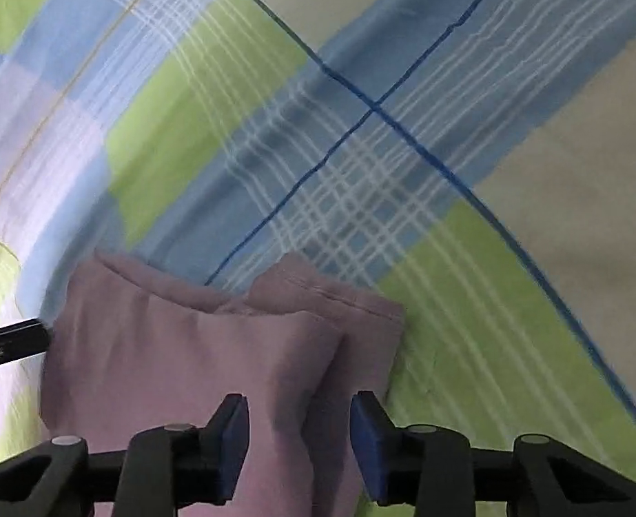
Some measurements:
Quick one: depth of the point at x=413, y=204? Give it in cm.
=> 18.9 centimetres
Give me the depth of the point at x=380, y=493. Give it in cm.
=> 9.1 centimetres
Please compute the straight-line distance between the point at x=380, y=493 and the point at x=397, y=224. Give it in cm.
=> 11.8 centimetres
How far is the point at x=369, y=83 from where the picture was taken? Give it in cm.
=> 21.5 centimetres
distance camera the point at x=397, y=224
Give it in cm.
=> 19.2 centimetres
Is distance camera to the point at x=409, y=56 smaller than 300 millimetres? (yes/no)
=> yes
